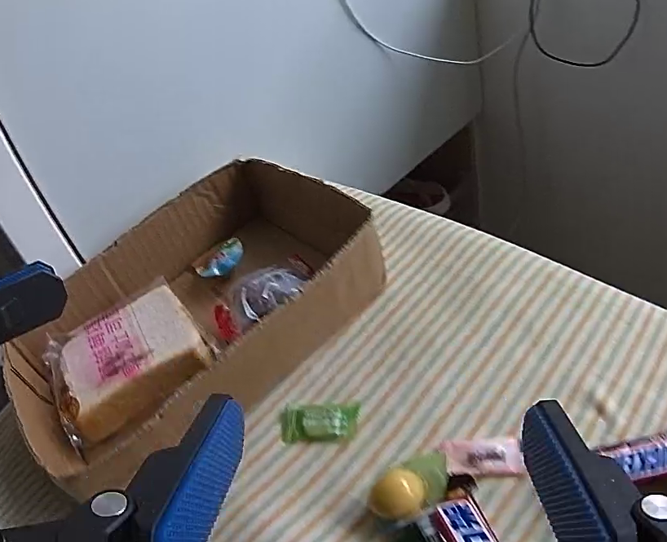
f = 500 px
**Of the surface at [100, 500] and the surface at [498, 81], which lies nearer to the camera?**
surface at [100, 500]

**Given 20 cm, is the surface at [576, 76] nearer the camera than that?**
No

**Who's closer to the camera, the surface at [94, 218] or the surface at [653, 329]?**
surface at [653, 329]

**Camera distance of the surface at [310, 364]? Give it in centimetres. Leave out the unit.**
32.6

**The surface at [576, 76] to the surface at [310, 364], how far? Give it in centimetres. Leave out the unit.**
54.5

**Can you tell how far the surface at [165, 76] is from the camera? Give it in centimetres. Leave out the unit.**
39.2

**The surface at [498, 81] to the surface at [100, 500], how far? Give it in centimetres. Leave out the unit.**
76.0

